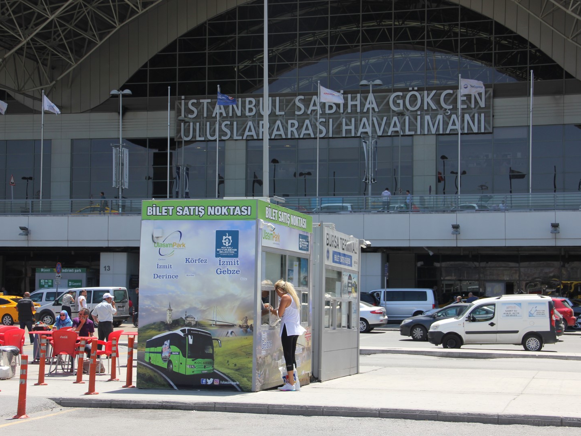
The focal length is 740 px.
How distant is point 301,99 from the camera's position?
4637 centimetres

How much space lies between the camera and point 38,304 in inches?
1357

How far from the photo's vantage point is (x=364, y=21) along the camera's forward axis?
46.3 metres

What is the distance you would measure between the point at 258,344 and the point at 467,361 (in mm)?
10345

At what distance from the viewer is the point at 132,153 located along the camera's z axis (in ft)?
160

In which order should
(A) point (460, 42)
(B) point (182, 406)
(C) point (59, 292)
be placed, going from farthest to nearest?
(A) point (460, 42) > (C) point (59, 292) > (B) point (182, 406)

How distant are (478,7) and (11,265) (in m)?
33.4

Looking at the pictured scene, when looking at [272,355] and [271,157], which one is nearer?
[272,355]

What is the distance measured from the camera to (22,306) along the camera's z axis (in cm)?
2394

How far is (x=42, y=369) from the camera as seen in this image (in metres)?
12.8

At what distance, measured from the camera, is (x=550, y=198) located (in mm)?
36294

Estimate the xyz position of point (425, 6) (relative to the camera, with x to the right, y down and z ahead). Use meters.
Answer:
(8.28, -12.96, 45.50)

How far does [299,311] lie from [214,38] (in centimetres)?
3862

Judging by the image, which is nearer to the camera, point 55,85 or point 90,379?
point 90,379

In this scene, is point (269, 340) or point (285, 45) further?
point (285, 45)

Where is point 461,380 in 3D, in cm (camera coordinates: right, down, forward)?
(327, 311, 1418)

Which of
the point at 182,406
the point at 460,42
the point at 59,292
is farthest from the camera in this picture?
the point at 460,42

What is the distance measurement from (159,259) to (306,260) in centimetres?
285

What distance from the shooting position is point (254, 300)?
37.5ft

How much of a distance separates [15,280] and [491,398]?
42.1 m

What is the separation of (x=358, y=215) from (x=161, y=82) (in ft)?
59.1

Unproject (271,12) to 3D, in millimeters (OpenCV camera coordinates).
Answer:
(-1190, -13050, 47204)

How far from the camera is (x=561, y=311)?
98.4 ft
